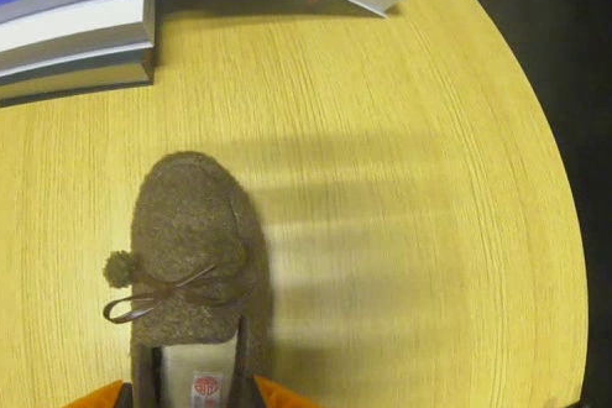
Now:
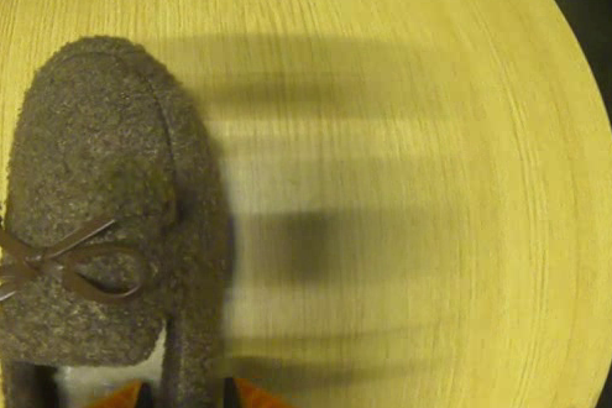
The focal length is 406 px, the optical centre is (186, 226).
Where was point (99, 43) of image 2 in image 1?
[188, 157]
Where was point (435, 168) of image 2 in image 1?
[409, 223]
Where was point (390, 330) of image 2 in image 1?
[382, 336]
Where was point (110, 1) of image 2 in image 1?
[180, 111]
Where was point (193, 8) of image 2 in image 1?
[239, 117]
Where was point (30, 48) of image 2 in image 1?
[124, 146]
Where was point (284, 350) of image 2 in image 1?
[310, 351]
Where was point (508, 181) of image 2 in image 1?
[468, 226]
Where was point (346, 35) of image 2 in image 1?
[345, 132]
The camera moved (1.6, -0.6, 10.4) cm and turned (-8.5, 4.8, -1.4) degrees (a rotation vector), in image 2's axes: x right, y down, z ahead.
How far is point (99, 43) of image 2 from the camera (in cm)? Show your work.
Same point in image 1: (188, 157)
Lens distortion: too large to triangulate
Estimated depth ≈ 14.0 cm
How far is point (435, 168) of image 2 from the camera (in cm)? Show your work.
Same point in image 1: (409, 223)
Lens distortion: too large to triangulate
Estimated depth ≈ 18.3 cm
